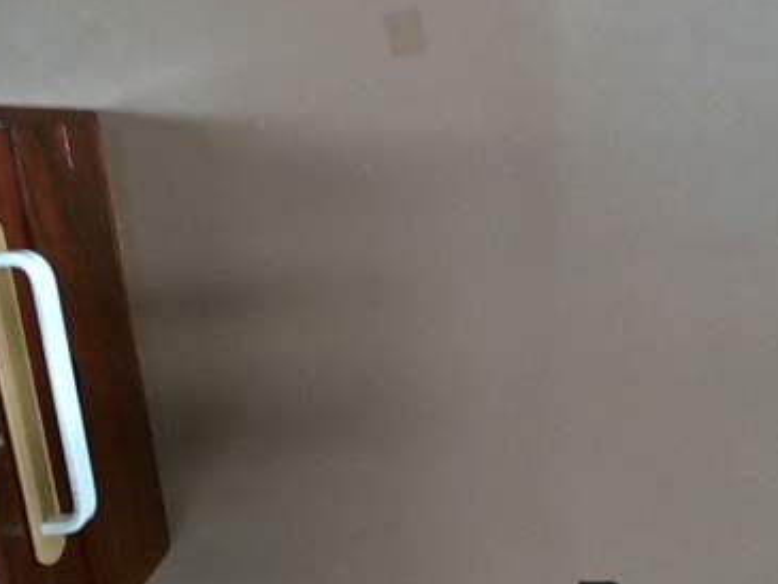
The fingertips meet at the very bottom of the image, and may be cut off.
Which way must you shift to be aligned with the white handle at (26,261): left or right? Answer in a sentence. Compared with the jaws, the white handle at (26,261) is off to the left.
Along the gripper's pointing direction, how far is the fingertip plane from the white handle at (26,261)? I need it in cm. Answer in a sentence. Moving straight along its axis, the tool tip reaches the level of the white handle at (26,261) after 29.9cm.
